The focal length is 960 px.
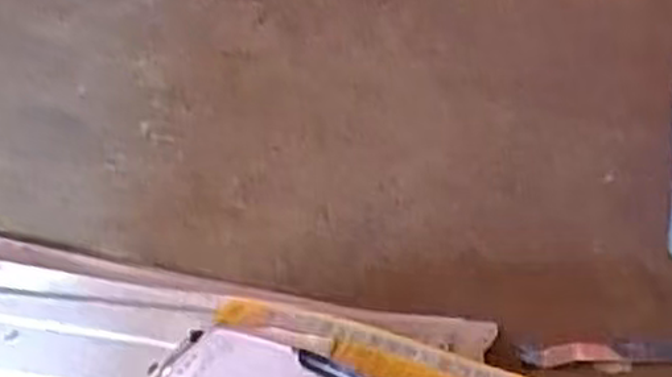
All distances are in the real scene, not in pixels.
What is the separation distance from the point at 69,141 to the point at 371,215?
14.63 inches

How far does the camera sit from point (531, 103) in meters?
1.189

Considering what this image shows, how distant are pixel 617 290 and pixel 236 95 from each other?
0.516 meters

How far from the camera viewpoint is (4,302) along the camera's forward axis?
3.097ft

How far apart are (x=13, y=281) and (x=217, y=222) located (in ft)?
0.708

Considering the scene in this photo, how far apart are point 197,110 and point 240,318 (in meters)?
0.395

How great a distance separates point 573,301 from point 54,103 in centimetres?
65.7

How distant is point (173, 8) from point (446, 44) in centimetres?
37.0

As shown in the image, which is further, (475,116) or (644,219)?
(475,116)

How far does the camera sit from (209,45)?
1263 mm

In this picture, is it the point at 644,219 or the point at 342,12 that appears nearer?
the point at 644,219

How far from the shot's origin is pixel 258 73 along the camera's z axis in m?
1.240

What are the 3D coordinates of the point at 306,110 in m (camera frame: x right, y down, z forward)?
(-0.036, -0.097, 1.185)

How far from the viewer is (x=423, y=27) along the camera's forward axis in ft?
4.316

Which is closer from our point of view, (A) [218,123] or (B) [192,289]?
(B) [192,289]

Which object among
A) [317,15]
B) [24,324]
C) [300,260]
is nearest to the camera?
[24,324]

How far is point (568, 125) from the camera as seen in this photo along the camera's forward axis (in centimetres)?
114.7

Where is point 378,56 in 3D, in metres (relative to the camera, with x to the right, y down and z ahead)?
(0.054, -0.170, 1.237)

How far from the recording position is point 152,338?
2.978 ft

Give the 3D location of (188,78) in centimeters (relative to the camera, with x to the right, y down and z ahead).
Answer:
(-18.6, -13.9, 122.1)

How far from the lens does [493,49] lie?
1340 mm

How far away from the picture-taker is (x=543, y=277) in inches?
39.58

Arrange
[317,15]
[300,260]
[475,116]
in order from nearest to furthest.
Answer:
1. [300,260]
2. [475,116]
3. [317,15]
